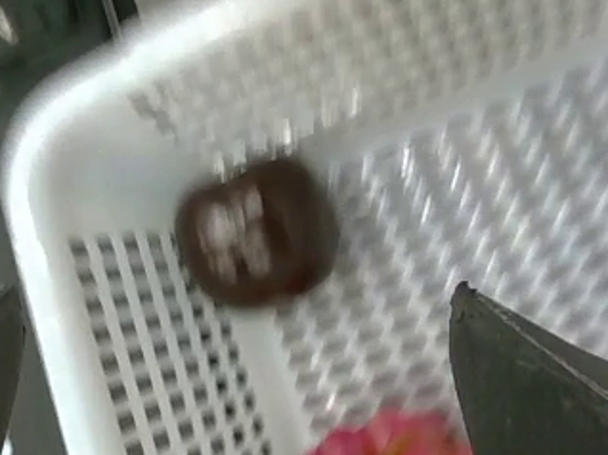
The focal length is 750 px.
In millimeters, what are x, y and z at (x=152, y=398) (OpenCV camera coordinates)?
(-55, 62, 269)

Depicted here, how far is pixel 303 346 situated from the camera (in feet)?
1.066

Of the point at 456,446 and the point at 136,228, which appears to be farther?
the point at 136,228

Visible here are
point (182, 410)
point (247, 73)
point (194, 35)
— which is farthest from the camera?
point (182, 410)

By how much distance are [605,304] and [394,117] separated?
10.9 centimetres

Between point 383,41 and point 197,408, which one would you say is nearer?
point 383,41

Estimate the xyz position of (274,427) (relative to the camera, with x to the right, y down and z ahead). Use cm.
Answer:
(-1.3, 8.4, 31.7)

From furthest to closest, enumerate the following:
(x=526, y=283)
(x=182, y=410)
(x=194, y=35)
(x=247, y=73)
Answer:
(x=526, y=283) → (x=182, y=410) → (x=247, y=73) → (x=194, y=35)

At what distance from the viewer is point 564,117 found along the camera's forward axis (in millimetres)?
300

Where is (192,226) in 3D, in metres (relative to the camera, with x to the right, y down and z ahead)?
(-0.043, 0.000, 0.282)

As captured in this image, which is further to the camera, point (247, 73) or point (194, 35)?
point (247, 73)

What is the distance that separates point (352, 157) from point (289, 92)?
56mm

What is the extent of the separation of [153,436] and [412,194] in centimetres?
14.1

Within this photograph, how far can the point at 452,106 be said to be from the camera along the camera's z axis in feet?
1.016

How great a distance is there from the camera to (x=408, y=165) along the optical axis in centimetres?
31.6

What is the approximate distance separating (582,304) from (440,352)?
0.187 ft

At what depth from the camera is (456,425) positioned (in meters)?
0.305

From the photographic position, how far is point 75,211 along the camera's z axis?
0.869 feet

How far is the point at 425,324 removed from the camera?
311 mm

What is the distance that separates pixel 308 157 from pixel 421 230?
5.7 cm

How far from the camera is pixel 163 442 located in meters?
0.266

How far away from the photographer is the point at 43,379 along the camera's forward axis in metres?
0.363

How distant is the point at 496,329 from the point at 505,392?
10mm
